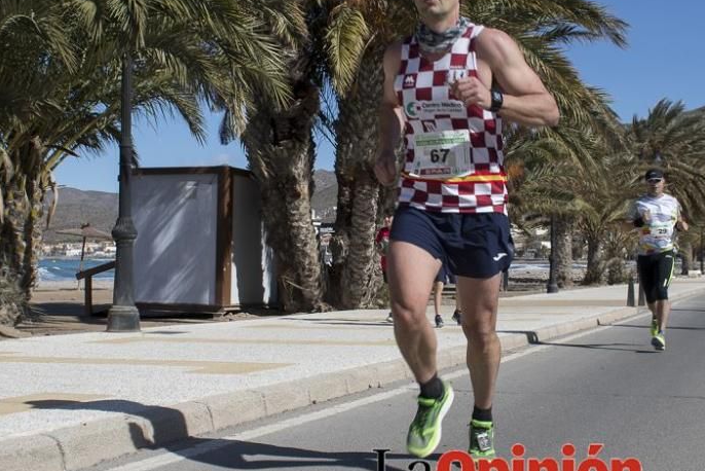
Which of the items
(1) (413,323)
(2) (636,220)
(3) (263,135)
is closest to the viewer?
(1) (413,323)

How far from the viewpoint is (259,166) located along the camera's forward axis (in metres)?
17.3

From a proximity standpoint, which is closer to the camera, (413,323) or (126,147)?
(413,323)

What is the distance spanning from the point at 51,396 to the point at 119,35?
577 cm

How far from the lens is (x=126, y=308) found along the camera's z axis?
40.8 ft

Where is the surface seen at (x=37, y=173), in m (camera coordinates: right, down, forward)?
(-4.28, -0.84, 14.05)

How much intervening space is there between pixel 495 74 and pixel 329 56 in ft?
38.7

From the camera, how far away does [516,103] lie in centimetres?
447

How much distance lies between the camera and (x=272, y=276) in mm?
18761

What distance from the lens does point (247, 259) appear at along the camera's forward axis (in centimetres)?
1794

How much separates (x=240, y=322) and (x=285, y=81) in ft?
10.7

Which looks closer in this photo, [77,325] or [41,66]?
[41,66]

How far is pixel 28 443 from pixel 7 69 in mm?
6826

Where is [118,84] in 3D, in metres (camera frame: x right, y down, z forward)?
(-3.18, -2.05, 14.07)

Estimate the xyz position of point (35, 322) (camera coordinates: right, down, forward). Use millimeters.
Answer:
(-4705, 1289, 15367)

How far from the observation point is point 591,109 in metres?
19.3

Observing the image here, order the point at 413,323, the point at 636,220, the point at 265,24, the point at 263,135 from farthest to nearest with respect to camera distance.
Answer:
the point at 263,135 > the point at 265,24 > the point at 636,220 > the point at 413,323

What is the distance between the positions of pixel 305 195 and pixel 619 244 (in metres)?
27.8

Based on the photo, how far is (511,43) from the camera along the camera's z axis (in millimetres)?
4631

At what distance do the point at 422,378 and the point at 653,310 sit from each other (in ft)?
24.4

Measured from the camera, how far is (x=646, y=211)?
36.6 ft

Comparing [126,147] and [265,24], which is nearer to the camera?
[126,147]

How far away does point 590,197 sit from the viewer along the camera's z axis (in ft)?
112
